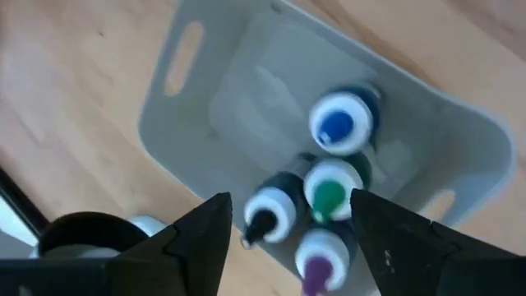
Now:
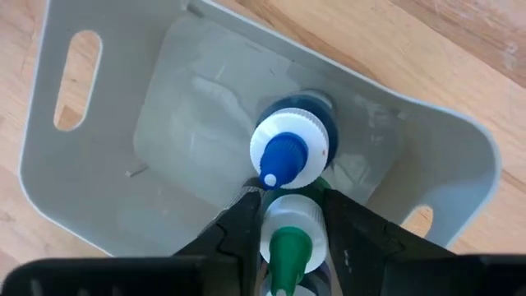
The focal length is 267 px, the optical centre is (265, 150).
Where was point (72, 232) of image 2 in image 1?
[169, 171]
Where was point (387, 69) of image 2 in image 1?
[438, 69]
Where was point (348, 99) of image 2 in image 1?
[397, 92]
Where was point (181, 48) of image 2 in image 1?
[257, 37]
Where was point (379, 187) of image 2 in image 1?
[415, 174]
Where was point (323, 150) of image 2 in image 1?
[365, 125]
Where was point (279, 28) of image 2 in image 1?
[344, 26]
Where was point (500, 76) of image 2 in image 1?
out of view
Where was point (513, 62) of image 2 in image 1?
out of view
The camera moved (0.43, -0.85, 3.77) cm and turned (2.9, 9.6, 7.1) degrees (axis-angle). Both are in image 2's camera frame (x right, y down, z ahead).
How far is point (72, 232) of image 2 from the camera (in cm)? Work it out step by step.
Same point in image 1: (169, 171)
Lens distortion: small
With the camera's turn undone = (169, 171) rotated by (-2.9, -9.6, -7.1) degrees = (119, 203)
Shift in x = 119 - 72 = 47 px
Pixels from centre = 119 - 265 = -146 px
Depth = (focal length * move right - pixels from centre * move ahead) / shift = (267 * 0.43 - (-146) * 3.77) / 47 = (114.81 - (-550.42)) / 47 = 665.23 / 47 = 14.2 cm
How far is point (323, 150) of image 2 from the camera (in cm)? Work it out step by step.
Same point in image 1: (365, 125)
Lens distortion: small
With the camera's turn undone = (365, 125) rotated by (-2.9, -9.6, -7.1) degrees = (314, 131)
Shift in y = 131 - 150 = -19 px
Pixels from centre = 131 - 150 = -19 px
Depth = (focal length * move down - pixels from centre * move ahead) / shift = (267 * (-0.85) - (-19) * 3.77) / (-19) = (-226.95 - (-71.63)) / (-19) = -155.32 / (-19) = 8.2 cm
